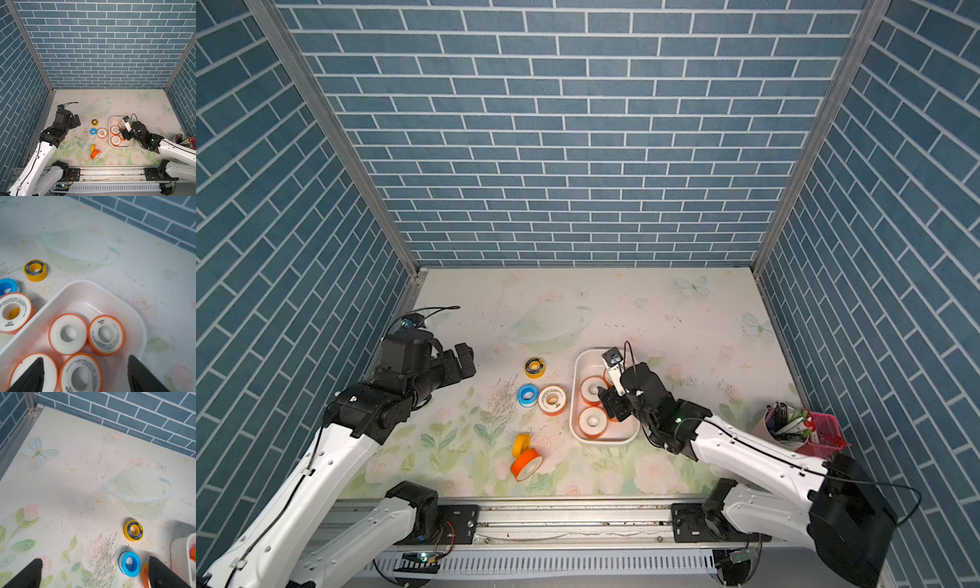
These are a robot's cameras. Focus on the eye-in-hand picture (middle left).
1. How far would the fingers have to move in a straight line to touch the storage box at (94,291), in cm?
15.5 cm
